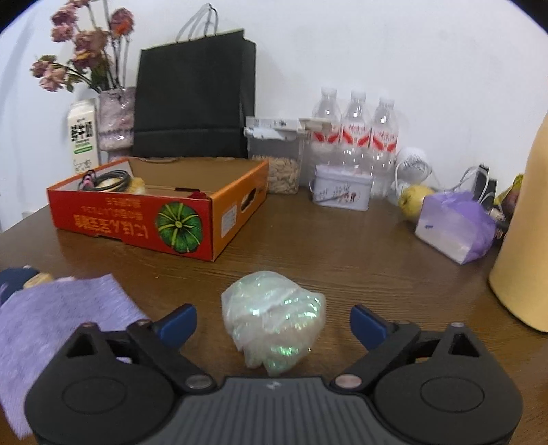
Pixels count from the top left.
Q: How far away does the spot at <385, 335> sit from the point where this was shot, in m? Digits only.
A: 0.092
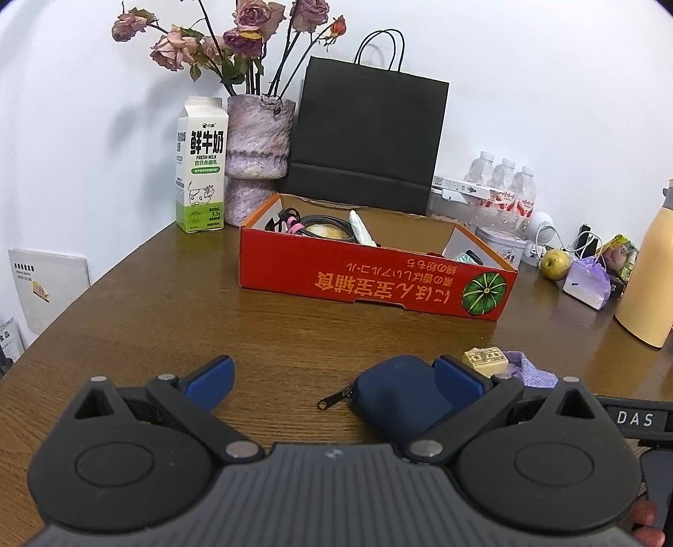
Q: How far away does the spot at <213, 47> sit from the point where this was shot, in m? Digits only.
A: 0.415
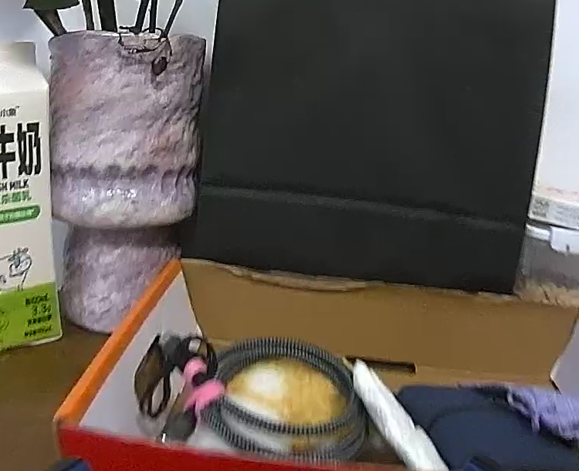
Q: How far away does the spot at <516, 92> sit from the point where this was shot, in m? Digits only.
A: 0.399
